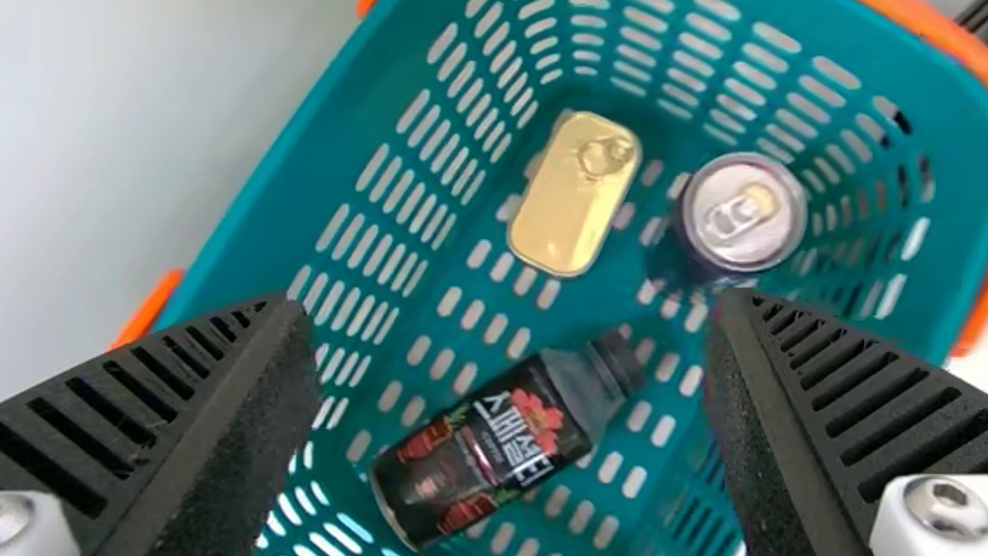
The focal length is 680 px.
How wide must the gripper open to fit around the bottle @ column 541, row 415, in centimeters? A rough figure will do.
About 6 cm.
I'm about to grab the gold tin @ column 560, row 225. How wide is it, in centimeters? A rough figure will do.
About 5 cm.
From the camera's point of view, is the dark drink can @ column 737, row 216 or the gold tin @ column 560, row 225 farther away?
The gold tin.
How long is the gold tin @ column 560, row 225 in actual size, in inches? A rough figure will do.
About 4 in.
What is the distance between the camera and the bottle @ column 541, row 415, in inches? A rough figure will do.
About 15 in.
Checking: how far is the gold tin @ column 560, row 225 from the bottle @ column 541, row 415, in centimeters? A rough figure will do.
About 11 cm.
